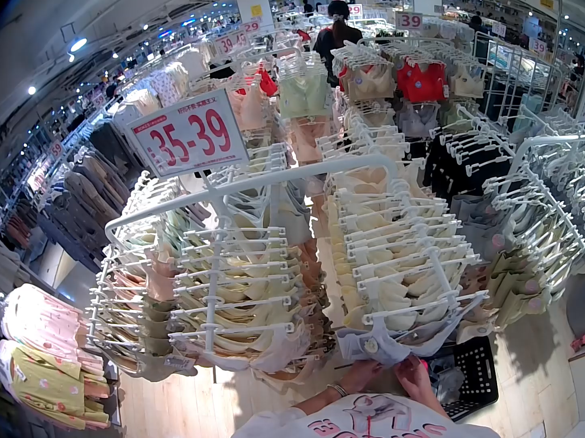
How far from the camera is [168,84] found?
3068 millimetres

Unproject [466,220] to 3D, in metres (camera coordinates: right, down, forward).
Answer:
(0.485, 0.001, 0.572)

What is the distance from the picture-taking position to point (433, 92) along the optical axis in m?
1.224

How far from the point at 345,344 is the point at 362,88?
1310 mm

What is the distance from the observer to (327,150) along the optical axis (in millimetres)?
747

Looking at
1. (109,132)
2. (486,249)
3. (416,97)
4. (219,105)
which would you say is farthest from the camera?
(109,132)

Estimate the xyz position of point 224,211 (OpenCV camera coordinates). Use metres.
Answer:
(-0.156, -0.017, 0.553)

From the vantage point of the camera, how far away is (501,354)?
38.89 inches

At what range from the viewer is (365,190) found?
71.5 centimetres

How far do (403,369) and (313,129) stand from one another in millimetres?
1411

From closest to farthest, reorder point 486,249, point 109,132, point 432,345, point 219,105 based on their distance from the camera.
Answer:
point 219,105 → point 432,345 → point 486,249 → point 109,132

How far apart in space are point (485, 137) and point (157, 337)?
1.138 meters

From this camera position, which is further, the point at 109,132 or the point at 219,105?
the point at 109,132

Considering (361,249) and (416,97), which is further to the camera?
(416,97)

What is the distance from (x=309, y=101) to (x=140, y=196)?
95.7 centimetres

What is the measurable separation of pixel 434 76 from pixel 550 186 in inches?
41.47

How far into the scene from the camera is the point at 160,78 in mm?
2956

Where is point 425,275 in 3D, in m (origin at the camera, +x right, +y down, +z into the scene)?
(0.292, 0.126, 0.485)

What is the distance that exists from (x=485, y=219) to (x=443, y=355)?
105.4 centimetres

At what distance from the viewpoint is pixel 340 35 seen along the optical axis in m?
1.502

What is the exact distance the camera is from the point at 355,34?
1.488 meters

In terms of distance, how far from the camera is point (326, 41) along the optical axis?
158.6cm
